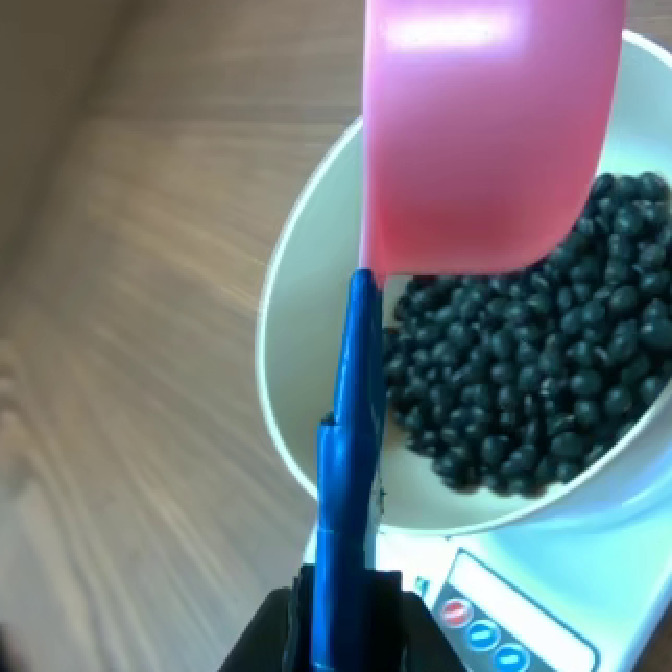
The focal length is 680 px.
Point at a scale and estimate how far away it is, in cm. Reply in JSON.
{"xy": [547, 593], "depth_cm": 24.1}
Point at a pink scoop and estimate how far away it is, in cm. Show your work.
Position in the image: (487, 69)
Edge pixels: (365, 139), (601, 142)
Apparent span = sqrt((601 - 365)**2 + (142 - 139)**2) = 236 px
Physical span ~ 3.7 cm
Distance = focal length * physical span / apparent span = 680 * 3.7 / 236 = 10.7 cm
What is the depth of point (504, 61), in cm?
9.7
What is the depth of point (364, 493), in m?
0.084
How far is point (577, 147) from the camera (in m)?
0.104
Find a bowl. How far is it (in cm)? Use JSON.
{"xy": [668, 142], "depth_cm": 20.7}
